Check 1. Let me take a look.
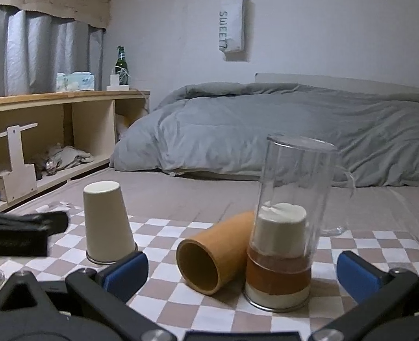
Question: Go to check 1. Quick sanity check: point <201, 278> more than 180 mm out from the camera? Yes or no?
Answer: Yes

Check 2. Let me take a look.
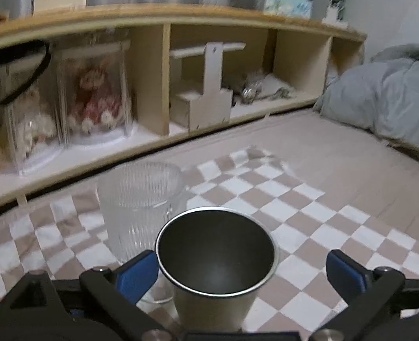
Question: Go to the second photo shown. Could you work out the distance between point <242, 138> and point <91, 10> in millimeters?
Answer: 466 mm

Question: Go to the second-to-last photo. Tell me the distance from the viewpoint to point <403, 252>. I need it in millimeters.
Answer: 361 mm

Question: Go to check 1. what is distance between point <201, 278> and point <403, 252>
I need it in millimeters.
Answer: 303 mm

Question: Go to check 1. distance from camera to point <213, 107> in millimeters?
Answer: 1198 mm

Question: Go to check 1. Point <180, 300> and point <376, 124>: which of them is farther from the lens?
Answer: Point <376, 124>

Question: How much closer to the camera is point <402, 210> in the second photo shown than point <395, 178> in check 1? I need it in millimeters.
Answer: 386 mm

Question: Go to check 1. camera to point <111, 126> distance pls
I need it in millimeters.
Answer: 1244 mm

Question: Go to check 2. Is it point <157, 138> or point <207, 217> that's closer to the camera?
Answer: Point <207, 217>

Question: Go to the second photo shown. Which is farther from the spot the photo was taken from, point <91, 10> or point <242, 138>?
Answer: Point <242, 138>

